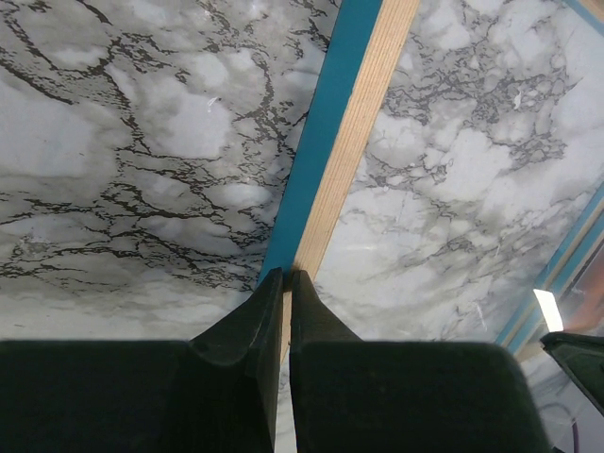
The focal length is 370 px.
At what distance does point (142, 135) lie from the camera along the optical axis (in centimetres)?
11.2

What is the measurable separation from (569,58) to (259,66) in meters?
0.184

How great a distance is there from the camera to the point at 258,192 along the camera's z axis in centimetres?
14.4

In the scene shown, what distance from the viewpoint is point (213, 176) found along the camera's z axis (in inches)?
5.15

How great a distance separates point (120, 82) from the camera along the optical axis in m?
0.102

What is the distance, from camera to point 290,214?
0.485 ft

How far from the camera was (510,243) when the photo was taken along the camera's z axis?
285 mm

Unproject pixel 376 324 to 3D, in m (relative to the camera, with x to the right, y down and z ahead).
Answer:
(0.047, 0.061, 0.243)

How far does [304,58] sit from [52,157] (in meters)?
0.083

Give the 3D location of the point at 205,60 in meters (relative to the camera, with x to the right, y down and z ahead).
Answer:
(-0.030, -0.051, 0.110)

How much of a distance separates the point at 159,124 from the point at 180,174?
1.8cm

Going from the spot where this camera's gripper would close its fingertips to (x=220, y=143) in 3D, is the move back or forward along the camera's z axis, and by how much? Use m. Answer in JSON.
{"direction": "back", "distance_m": 0.023}

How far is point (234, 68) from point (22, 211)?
0.076 meters

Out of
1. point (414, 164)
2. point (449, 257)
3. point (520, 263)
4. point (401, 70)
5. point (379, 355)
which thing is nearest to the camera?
point (379, 355)

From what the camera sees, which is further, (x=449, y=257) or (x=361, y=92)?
(x=449, y=257)

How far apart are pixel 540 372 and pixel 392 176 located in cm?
54.0

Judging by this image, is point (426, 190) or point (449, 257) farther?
point (449, 257)

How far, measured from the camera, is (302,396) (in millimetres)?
32

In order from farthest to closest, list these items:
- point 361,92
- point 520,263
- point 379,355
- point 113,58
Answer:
point 520,263 > point 361,92 > point 113,58 > point 379,355

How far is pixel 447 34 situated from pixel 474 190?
99 millimetres

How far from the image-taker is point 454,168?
0.199 m

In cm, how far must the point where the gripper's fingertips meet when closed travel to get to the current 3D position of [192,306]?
4.4

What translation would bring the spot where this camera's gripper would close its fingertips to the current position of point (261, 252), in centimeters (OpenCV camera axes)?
(-1.2, -1.0, 1.1)

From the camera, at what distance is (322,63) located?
0.129m

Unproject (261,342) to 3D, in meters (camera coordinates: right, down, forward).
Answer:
(-0.009, 0.024, 0.079)

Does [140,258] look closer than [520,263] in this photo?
Yes

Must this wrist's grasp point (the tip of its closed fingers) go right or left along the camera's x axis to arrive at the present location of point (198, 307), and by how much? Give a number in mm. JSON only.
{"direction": "left", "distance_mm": 39}
